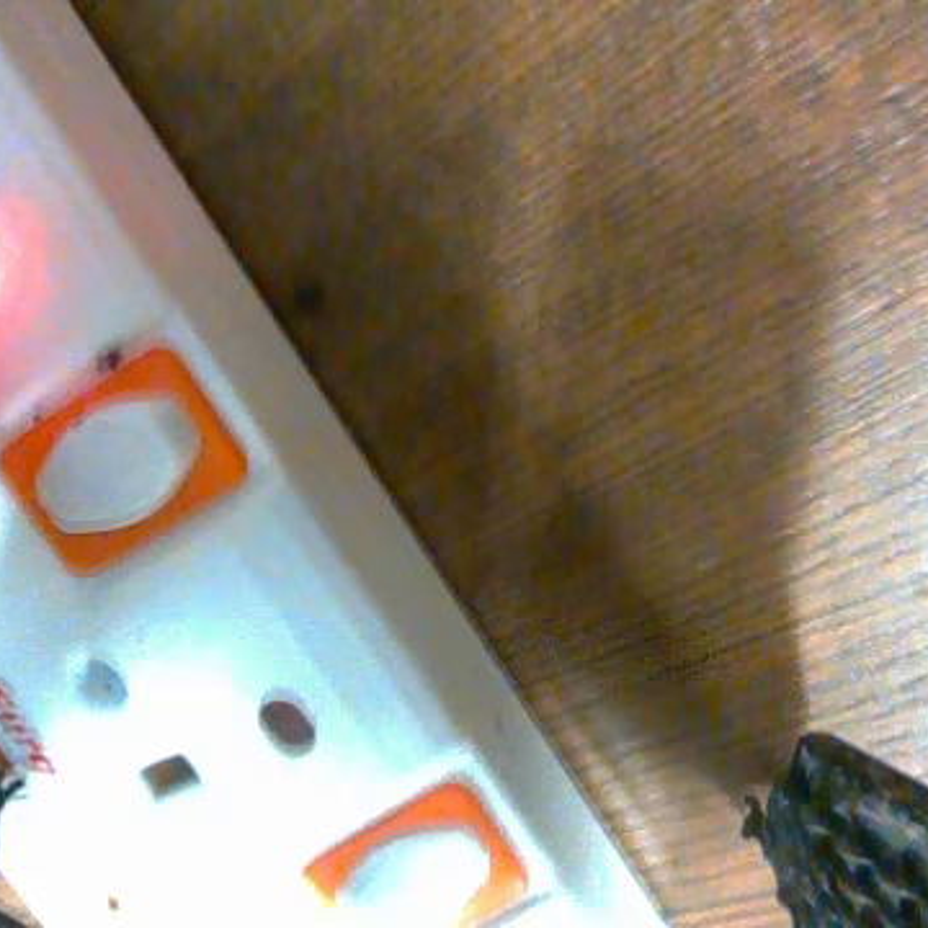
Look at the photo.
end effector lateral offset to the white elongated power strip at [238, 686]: 0.015 meters left
